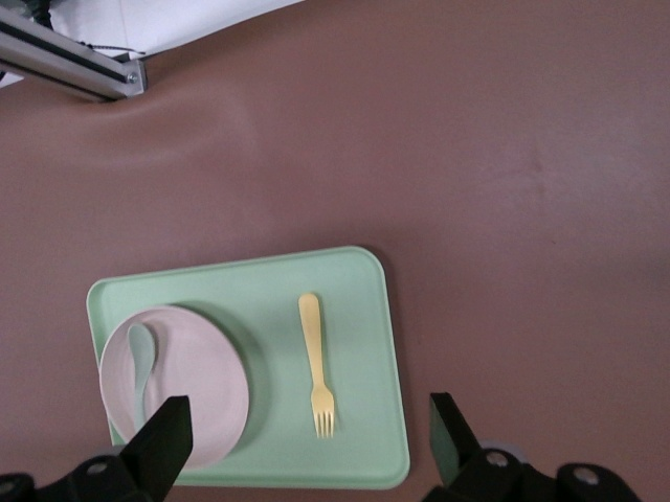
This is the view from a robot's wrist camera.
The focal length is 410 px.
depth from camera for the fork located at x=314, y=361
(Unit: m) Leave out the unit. 0.447
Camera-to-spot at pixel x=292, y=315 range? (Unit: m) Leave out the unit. 0.452
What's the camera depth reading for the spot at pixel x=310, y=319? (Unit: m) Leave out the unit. 0.444
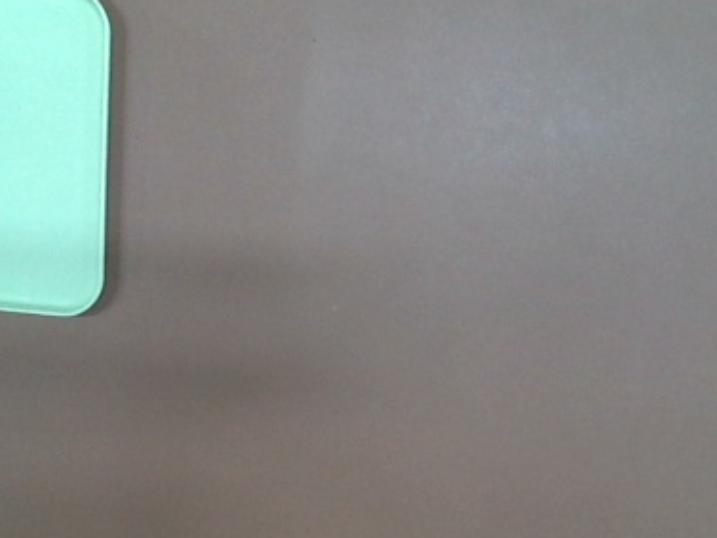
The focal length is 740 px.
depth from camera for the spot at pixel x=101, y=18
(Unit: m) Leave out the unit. 0.591
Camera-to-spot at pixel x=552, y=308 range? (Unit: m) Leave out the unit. 0.615
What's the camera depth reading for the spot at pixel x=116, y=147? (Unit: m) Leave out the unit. 0.607
